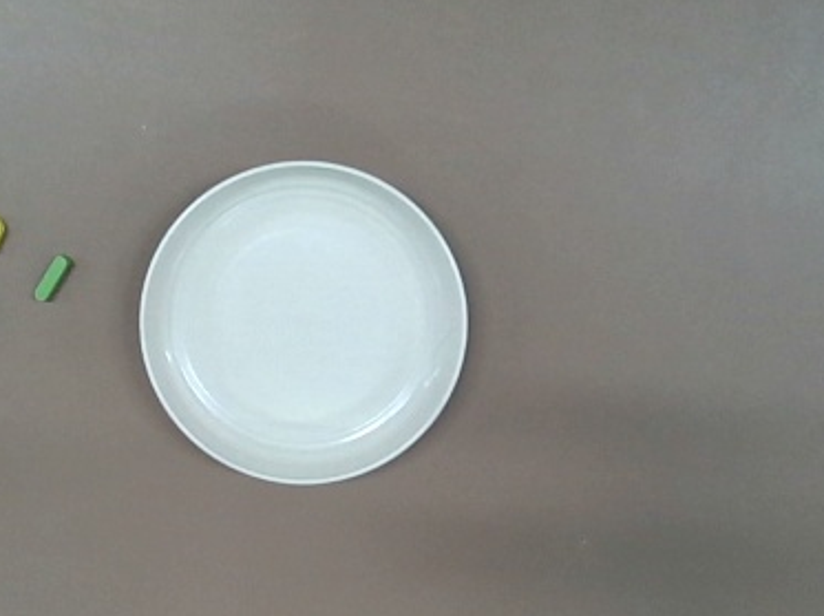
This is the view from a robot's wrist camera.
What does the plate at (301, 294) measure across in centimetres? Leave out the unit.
19.9

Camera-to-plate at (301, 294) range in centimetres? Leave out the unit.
53.5

